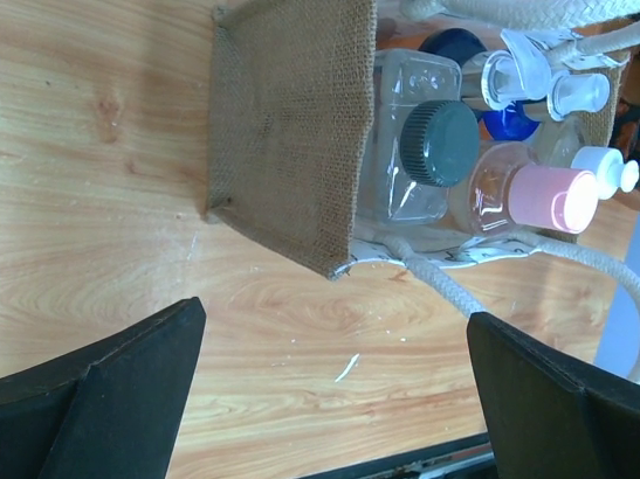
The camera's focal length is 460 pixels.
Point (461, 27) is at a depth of 23.9 centimetres.
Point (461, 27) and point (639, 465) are 23.1 centimetres apart.
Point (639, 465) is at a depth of 6.0 centimetres.
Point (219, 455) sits 36.9 centimetres from the camera.
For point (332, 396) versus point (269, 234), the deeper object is point (332, 396).
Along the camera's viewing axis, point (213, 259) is 33.3 centimetres out.
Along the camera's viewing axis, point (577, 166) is 26.9 centimetres out.
